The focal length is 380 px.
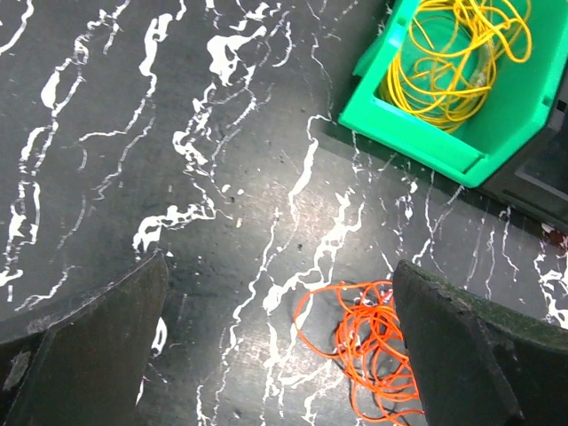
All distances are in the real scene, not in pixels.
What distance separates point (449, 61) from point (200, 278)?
27.5 cm

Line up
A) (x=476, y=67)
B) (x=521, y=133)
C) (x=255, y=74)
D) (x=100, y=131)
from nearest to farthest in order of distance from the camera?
(x=521, y=133), (x=100, y=131), (x=255, y=74), (x=476, y=67)

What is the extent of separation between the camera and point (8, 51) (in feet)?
0.908

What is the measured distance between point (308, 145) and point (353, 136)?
39 mm

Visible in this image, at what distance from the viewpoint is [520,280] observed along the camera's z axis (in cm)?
33.0

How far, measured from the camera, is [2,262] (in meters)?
0.268

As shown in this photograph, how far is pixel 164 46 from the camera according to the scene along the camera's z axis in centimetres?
29.5

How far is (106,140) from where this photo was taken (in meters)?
0.284

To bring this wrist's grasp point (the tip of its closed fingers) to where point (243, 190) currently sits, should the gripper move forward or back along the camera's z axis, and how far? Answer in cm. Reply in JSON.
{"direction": "forward", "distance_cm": 14.8}

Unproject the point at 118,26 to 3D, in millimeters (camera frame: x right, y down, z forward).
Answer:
(-126, -142, 290)

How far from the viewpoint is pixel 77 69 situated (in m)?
0.284

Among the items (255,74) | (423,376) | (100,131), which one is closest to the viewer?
(423,376)

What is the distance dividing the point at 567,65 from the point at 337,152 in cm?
16.7

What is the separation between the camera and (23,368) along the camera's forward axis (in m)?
0.067

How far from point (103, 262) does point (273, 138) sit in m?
0.158

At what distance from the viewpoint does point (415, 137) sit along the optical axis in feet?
0.910

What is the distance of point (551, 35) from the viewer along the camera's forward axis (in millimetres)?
270

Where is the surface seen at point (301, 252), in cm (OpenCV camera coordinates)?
(1.4, 3.1, 30.2)

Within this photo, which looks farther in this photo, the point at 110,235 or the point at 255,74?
the point at 255,74

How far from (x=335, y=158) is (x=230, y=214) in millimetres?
96

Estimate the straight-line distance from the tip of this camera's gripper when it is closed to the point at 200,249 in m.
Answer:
0.153

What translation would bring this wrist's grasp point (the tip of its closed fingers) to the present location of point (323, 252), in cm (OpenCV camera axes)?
(3.4, 1.2, 15.5)

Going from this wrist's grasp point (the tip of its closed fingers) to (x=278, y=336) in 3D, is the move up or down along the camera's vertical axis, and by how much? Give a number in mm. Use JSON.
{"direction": "down", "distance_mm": 76}

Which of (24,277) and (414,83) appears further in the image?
(414,83)

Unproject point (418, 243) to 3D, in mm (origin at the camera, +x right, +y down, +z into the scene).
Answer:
(111, 25, 318)

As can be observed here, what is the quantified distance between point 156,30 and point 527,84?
277 millimetres
